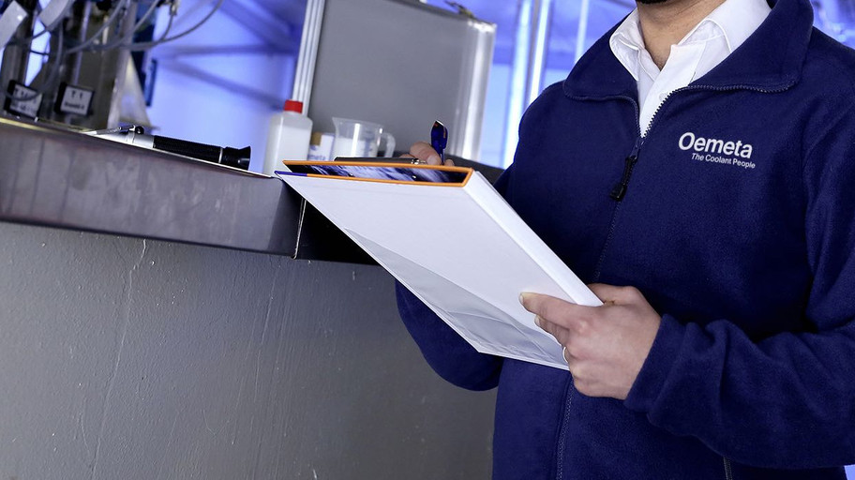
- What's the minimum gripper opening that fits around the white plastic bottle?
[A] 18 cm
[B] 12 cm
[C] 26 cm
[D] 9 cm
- [D]
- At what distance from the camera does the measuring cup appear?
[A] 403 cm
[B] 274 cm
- [B]
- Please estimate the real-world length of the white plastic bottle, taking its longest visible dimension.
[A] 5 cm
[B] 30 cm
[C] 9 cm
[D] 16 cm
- [D]
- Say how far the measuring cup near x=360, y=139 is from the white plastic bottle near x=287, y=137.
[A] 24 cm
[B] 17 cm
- [B]
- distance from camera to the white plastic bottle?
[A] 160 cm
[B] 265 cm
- [B]
